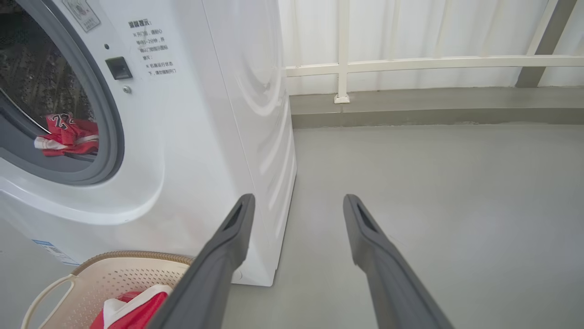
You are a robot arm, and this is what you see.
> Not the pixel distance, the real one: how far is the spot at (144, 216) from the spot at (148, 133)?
About 16.6 cm apart.
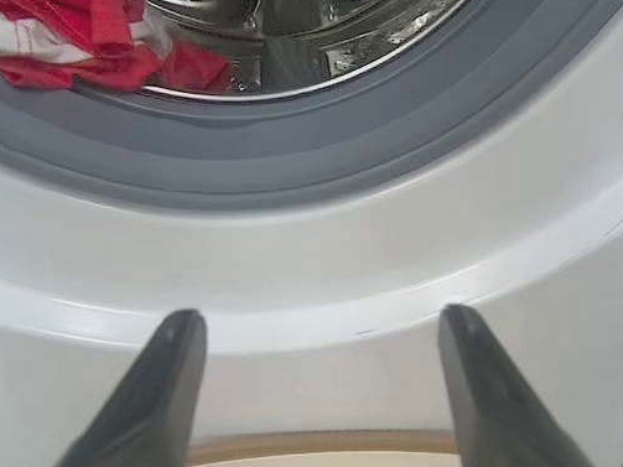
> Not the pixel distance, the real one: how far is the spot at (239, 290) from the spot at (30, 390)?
About 13.5 cm apart.
